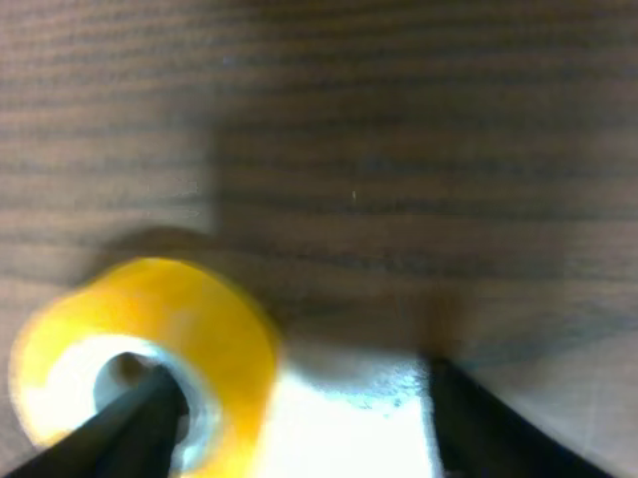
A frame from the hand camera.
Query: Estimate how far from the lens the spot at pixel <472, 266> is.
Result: I'd say 8.9 cm.
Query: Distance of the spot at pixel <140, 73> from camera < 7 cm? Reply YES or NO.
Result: NO
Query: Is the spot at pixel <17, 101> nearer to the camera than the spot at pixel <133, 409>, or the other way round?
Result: It looks like the spot at pixel <133, 409> is nearer.
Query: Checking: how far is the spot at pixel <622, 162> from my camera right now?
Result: Roughly 8.1 cm from the viewpoint.
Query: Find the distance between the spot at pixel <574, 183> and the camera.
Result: 8.3 cm, roughly.
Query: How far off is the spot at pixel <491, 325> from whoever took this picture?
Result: Depth: 9.2 cm.
